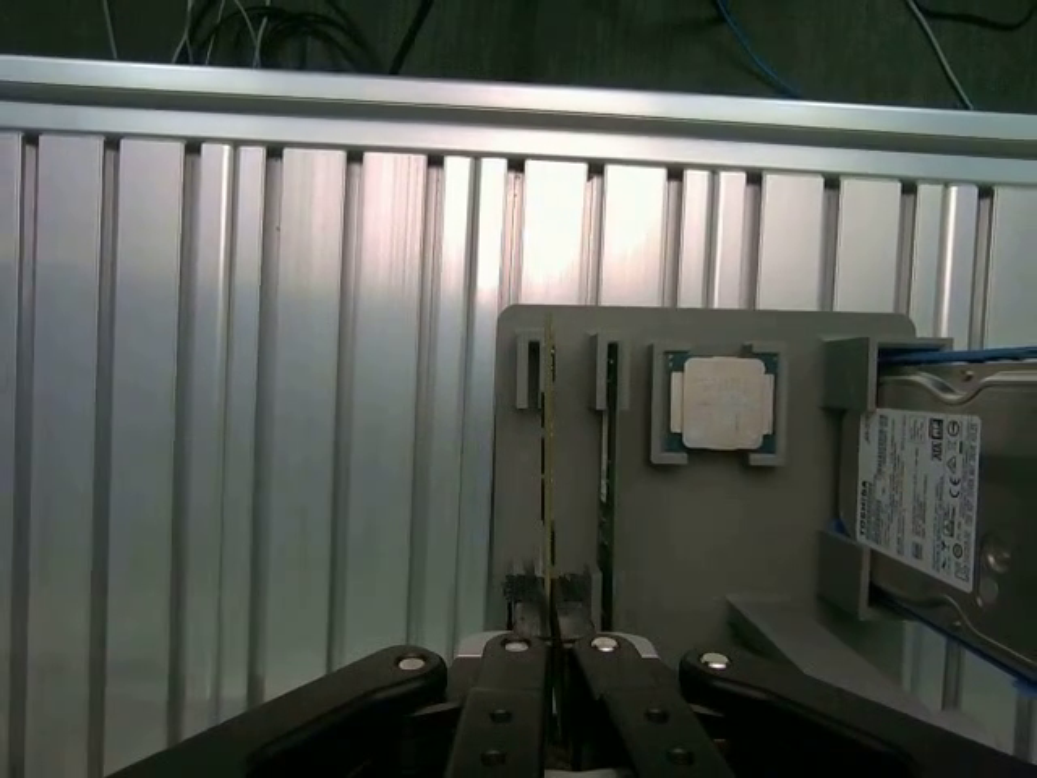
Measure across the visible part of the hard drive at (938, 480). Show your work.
Actual size ≈ 10.0 cm
Edges: (938, 365), (938, 628)
Apparent size = 628 - 365 = 263 px
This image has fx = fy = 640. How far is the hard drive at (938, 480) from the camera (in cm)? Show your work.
Depth = focal length · actual size / apparent size = 640 · 10.0 / 263 = 24.3 cm
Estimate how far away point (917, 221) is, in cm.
32.1
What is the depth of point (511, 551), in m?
0.310
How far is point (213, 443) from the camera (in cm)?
31.7
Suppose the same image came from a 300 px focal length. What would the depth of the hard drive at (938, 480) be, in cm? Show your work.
Depth = focal length · actual size / apparent size = 300 · 10.0 / 263 = 11.4 cm
